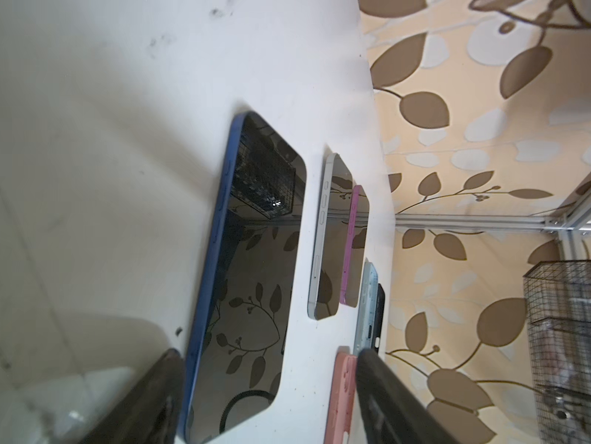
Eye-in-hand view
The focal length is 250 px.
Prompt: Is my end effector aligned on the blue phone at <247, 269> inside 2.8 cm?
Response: Yes.

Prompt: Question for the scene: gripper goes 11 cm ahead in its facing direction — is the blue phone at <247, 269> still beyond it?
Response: No.

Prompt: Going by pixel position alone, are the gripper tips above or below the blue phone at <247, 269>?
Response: Below.

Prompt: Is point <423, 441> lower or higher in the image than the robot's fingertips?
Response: Lower.

